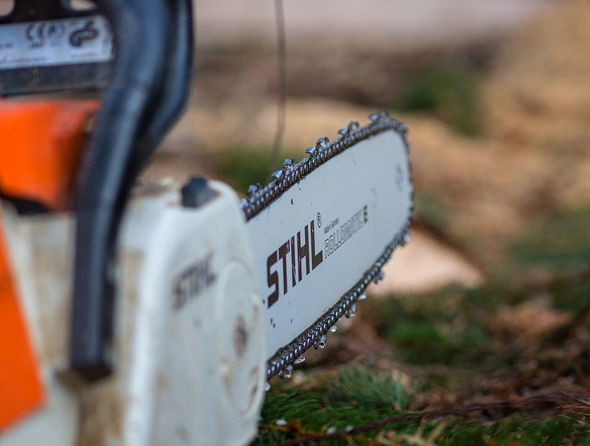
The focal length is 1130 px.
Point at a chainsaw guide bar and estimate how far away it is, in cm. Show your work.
Position in the image: (339, 231)
Edges: (268, 378), (384, 113)
Size in pixels = √((384 − 268)² + (378 − 113)²) = 289 px
Actual size ≈ 14.6 cm
Distance from the camera = focal length × actual size ÷ size in pixels = 1130 × 14.6 ÷ 289 = 57.1 cm
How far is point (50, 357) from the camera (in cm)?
40.4
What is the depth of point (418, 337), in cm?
81.1
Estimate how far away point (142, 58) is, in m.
0.434
